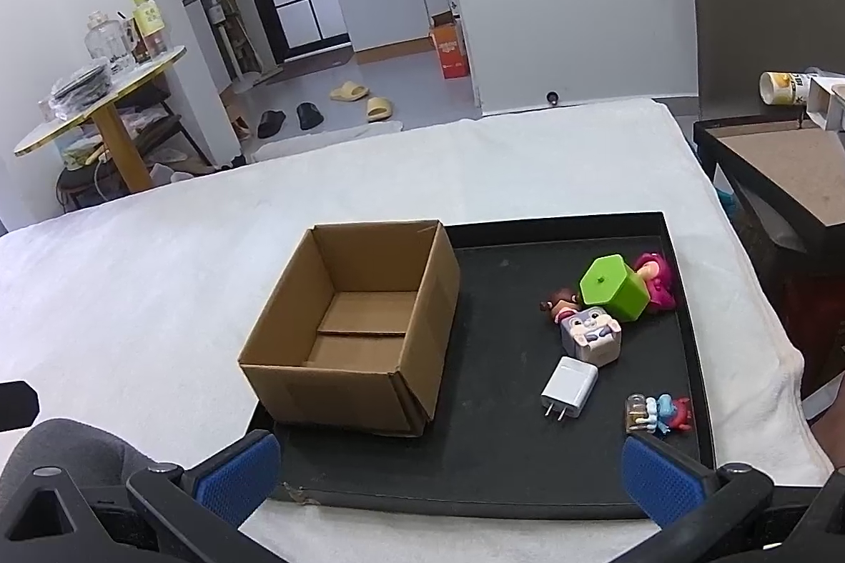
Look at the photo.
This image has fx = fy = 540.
Perspective aside, which is larger in reality, the green hexagonal block at (x=610, y=284) or the cardboard box at (x=348, y=339)?
The cardboard box.
On the screen, to get to the white charger, which vertical direction does the green hexagonal block at (x=610, y=284) need to take?
Down.
Which way must the cardboard box at (x=348, y=339) move to reach the white charger, left or right?
Right.
When the cardboard box at (x=348, y=339) is moved to the green hexagonal block at (x=610, y=284), does it go right or left in the photo?
Right.
Tell me whether the green hexagonal block at (x=610, y=284) needs to go down or up in the image to reach the black tray at (x=491, y=455).
Down.
In terms of the image's left and right, which way does the cardboard box at (x=348, y=339) go to reach the black tray at (x=491, y=455)?
Right.
